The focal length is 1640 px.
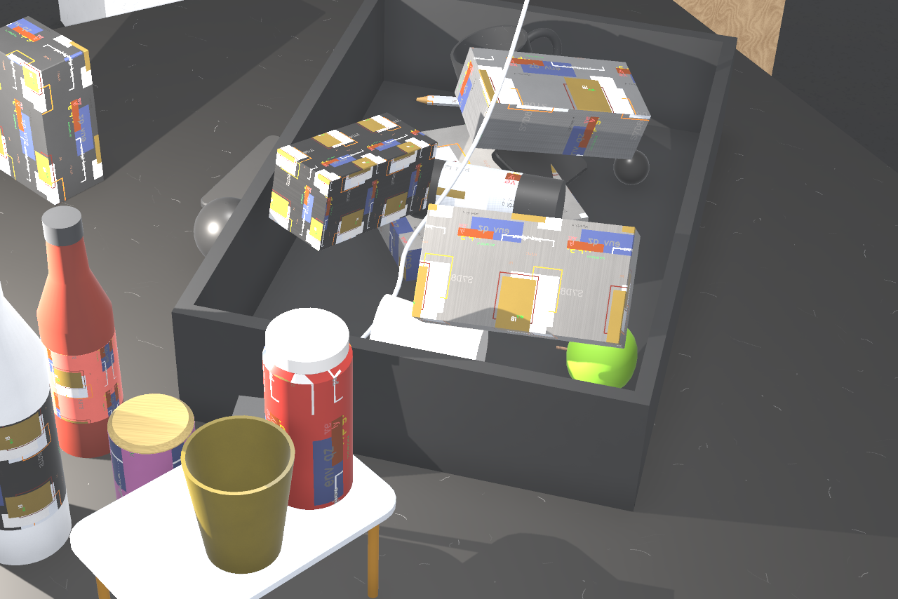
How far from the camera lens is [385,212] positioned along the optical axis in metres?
1.51

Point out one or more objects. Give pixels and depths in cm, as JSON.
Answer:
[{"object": "ball", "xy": [632, 169], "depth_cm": 170.7}, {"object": "box", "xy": [351, 180], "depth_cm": 144.5}]

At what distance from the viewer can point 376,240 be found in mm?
1641

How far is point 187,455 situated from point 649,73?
33.07 inches

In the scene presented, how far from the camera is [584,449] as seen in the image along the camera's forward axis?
1.34 meters

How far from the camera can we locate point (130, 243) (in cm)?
162.9

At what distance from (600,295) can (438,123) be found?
510mm

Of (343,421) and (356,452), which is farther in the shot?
(356,452)

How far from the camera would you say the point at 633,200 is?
171.0cm

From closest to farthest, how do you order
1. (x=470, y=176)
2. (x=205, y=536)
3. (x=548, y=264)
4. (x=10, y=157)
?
(x=205, y=536) → (x=548, y=264) → (x=470, y=176) → (x=10, y=157)

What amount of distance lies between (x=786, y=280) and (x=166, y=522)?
70.5 centimetres

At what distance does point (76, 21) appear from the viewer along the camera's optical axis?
309.5 centimetres

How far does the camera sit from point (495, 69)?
162.8cm

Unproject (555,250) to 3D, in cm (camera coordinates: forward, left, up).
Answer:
(137.3, -8.9, 4.1)

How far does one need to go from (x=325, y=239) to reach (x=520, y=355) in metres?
0.21

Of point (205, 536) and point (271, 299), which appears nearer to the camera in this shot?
point (205, 536)

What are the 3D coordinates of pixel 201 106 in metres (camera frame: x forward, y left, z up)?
(1.827, 0.275, 0.215)

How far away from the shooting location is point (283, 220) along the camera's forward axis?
148.0 centimetres
